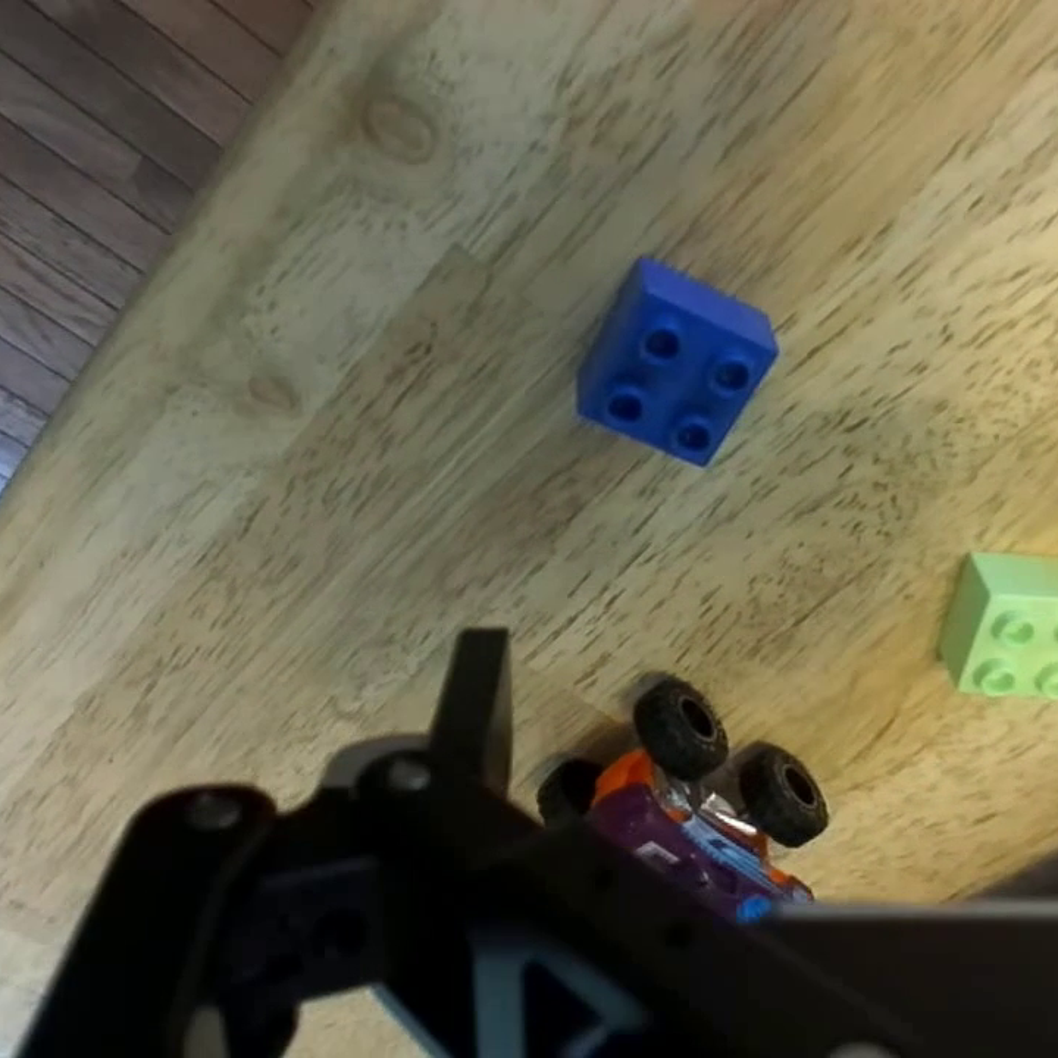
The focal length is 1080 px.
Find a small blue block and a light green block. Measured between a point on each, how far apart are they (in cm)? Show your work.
Small blue block: pixel (684, 354), depth ~ 21.9 cm
Light green block: pixel (1036, 607), depth ~ 26.1 cm
Offset across the image ~ 10.4 cm
Depth offset = 26.1 - 21.9 = 4.2 cm
Straight-line distance = sqrt(offset across the image**2 + depth offset**2) = sqrt(10.4**2 + 4.2**2) = 11.2 cm
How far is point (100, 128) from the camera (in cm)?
113.0
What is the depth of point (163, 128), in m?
1.13
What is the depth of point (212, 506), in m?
0.26
